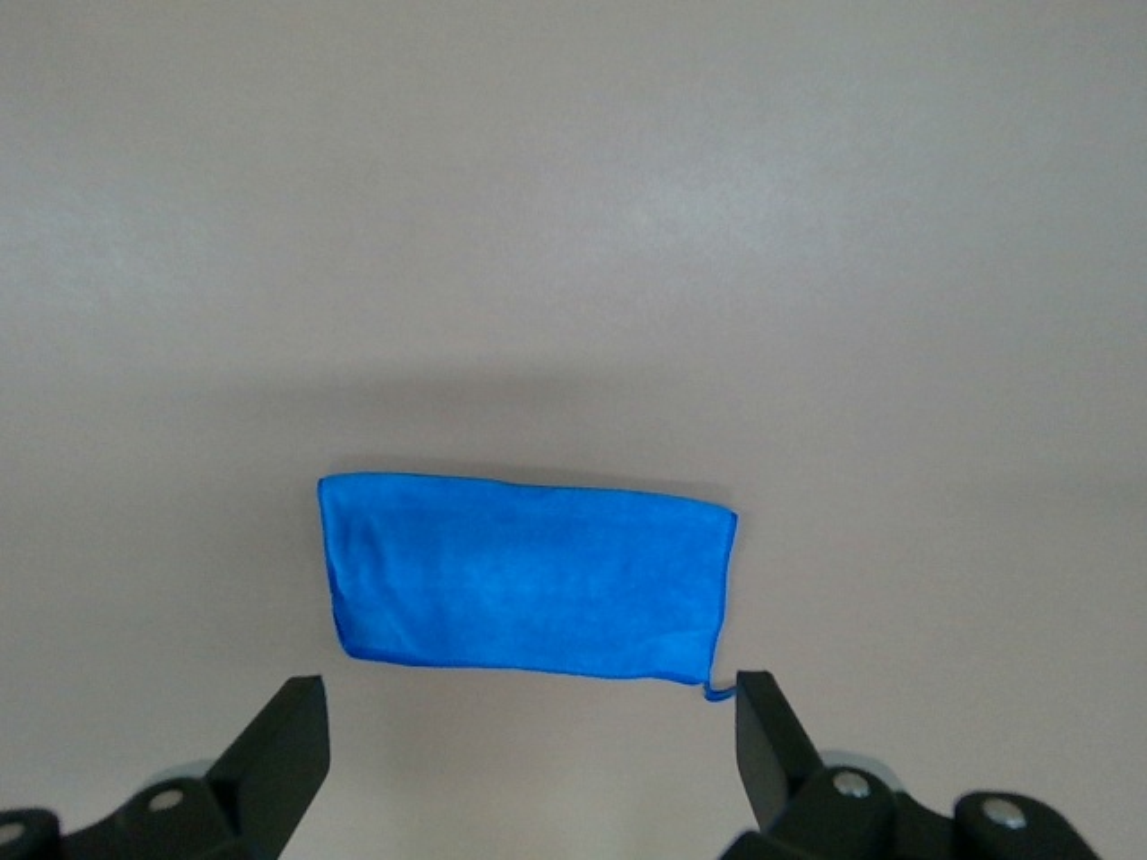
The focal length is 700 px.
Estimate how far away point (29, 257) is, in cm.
47.9
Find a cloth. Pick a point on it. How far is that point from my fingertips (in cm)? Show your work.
Where the fingertips would meet: at (532, 685), depth ≈ 16.4 cm
Cloth: at (456, 572), depth ≈ 51.6 cm
Ahead = object depth - fingertip depth = 51.6 - 16.4 = 35.2 cm
Right of the fingertips ≈ -8.0 cm
Down from the fingertips ≈ 4.4 cm
Total distance = sqrt(ahead^2 + right^2 + down^2) = sqrt(35.2^2 + (-8.0)^2 + 4.4^2) = 36.4 cm
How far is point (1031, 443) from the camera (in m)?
0.48
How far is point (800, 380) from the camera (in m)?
0.47
